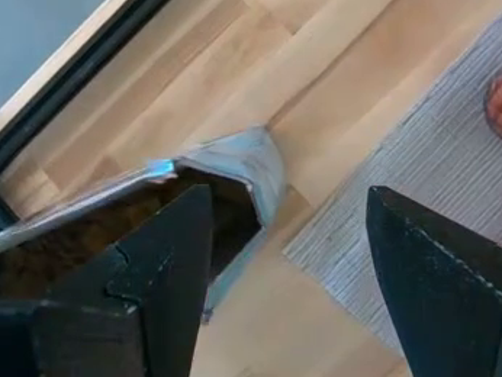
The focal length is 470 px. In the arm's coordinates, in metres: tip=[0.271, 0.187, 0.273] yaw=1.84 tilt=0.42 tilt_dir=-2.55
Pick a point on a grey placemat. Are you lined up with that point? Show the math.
Grey placemat: at (491, 183)
Where the gripper would land: (311, 164)
Offset right in the image ≈ 0.141 m
Offset up in the image ≈ -0.015 m
Image right, in the arm's axes = (cos(yaw), sin(yaw)) = (cos(1.84), sin(1.84)) = (-0.266, 0.964)
Image up, in the arm's axes = (-sin(yaw), cos(yaw)) = (-0.964, -0.266)
Move = offset right × image right + offset up × image up = 0.141 × (-0.266, 0.964) + (-0.015) × (-0.964, -0.266) = (-0.023, 0.140) m
Goal = tip + move = (0.271, 0.187) + (-0.023, 0.140) = (0.248, 0.327) m
Length of the move = √((-0.023)² + 0.140²) = 0.142 m
Lined up (within 0.02 m)? 0.142 ≥ 0.02, so no
